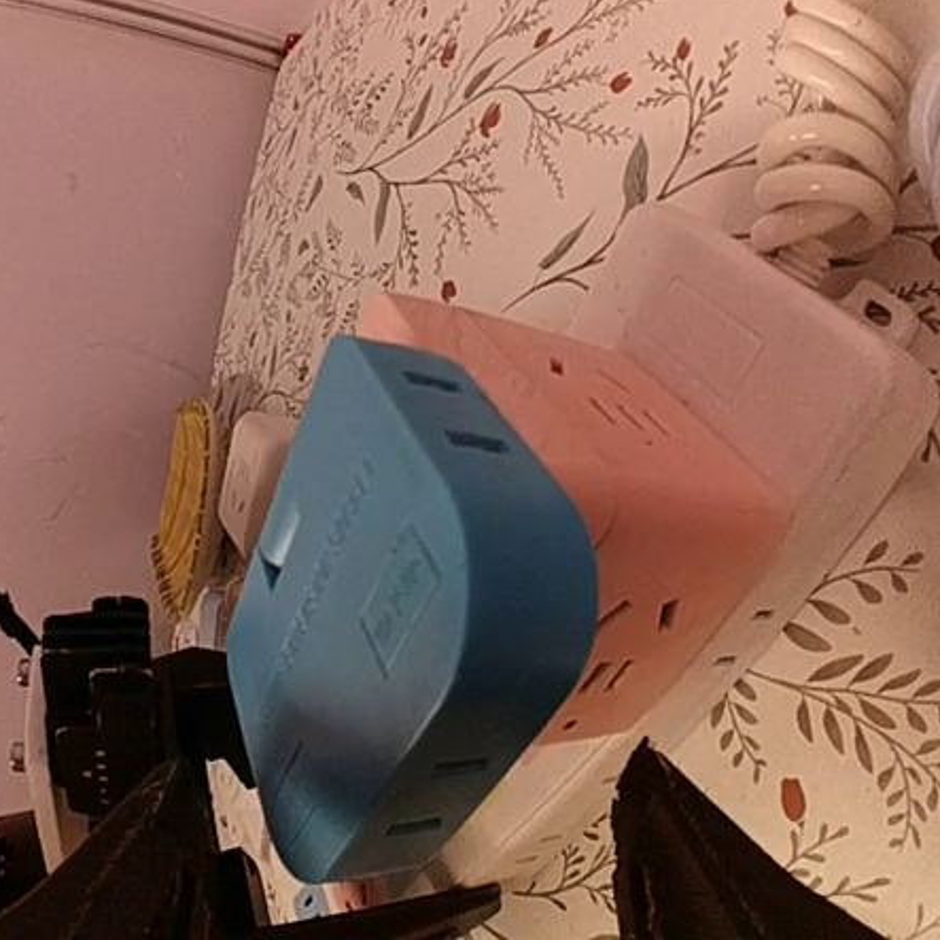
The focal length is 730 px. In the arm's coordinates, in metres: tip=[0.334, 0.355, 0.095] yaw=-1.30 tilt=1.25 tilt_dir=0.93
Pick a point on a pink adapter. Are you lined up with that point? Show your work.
Pink adapter: pixel (686, 525)
Going straight down, the gripper lands at: (768, 742)
Offset right in the image ≈ 0.029 m (measured parallel to the ground, though from here the point appears left of the landing spot)
Offset up in the image ≈ 0.036 m
Image right, in the arm's axes = (cos(yaw), sin(yaw)) = (cos(-1.30), sin(-1.30)) = (0.267, -0.964)
Image up, in the arm's axes = (-sin(yaw), cos(yaw)) = (0.964, 0.267)
Move = offset right × image right + offset up × image up = 0.029 × (0.267, -0.964) + 0.036 × (0.964, 0.267) = (0.042, -0.018) m
Goal = tip + move = (0.334, 0.355) + (0.042, -0.018) = (0.376, 0.337) m
Length of the move = √(0.042² + (-0.018)²) = 0.046 m
Lined up (within 0.02 m)? 0.046 ≥ 0.02, so no
